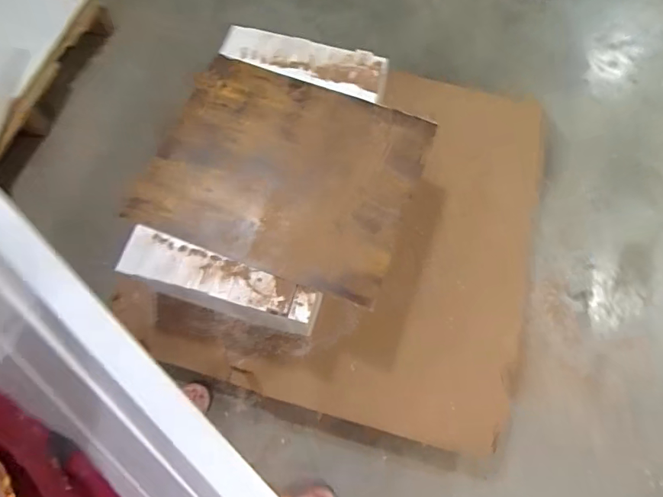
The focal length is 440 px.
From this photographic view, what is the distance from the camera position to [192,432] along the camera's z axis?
1.454 ft

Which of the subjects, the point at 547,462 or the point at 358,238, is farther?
the point at 547,462

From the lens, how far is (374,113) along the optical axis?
116.6 cm

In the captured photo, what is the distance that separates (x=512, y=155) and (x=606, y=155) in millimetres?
494

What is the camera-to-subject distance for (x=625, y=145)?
1.617 meters

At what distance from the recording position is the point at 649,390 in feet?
4.233

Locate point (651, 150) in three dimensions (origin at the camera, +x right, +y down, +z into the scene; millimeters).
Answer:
(1160, -356, 1586)

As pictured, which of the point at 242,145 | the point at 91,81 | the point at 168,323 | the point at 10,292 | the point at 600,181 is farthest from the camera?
the point at 91,81

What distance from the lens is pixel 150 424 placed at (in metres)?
0.429

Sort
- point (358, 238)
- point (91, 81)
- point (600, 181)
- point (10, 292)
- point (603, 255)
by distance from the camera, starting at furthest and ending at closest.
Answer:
point (91, 81) → point (600, 181) → point (603, 255) → point (358, 238) → point (10, 292)

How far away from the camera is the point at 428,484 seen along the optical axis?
120.2cm

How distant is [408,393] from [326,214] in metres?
0.504

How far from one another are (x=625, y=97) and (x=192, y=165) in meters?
1.626

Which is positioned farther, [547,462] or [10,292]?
[547,462]

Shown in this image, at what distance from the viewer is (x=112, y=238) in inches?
57.01

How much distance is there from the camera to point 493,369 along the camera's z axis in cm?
122.2

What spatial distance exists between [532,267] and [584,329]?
239 millimetres

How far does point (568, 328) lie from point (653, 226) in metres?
0.508

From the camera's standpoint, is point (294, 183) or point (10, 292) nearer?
point (10, 292)

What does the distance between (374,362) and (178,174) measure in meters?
0.702

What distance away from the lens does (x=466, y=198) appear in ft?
4.367

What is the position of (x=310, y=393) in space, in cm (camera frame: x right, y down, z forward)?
(-5.4, 38.1, 116.6)

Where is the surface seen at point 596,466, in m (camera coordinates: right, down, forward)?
(0.712, 0.587, 1.195)
